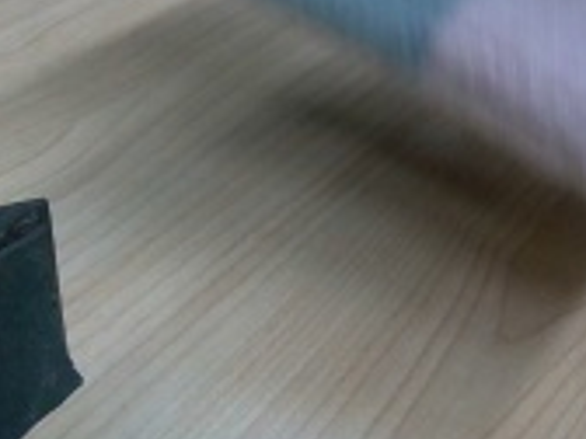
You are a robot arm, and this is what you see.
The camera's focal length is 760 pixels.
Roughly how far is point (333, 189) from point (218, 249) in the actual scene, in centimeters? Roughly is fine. 3 cm
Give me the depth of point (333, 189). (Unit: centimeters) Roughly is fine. 19 cm
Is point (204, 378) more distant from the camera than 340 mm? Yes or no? no
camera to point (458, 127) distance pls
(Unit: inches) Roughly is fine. 8 in
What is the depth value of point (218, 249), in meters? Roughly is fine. 0.18 m
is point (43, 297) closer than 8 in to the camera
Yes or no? yes
